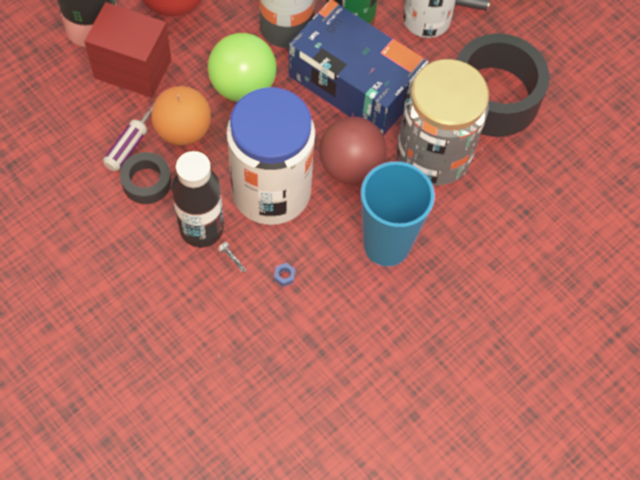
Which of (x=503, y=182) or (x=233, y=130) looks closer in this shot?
(x=233, y=130)

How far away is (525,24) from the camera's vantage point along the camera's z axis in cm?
124.4

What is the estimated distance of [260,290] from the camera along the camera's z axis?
1094 mm

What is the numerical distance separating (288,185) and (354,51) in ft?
0.603

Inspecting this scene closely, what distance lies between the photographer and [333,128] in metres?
1.107

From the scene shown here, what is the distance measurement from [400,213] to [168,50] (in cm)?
31.1

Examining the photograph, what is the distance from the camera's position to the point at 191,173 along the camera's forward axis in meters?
1.001

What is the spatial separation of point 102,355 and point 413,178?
1.120ft

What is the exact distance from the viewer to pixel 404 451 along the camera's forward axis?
3.381 ft

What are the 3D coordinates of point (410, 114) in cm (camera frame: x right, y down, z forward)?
(8.7, -12.1, 106.6)

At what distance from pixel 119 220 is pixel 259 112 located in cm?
20.4

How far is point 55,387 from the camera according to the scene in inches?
41.10

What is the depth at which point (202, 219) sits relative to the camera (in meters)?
1.054

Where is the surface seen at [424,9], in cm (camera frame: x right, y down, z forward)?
(11.2, -24.7, 118.3)

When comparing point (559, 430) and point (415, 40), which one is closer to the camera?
point (559, 430)

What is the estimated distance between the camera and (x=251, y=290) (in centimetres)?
109.4
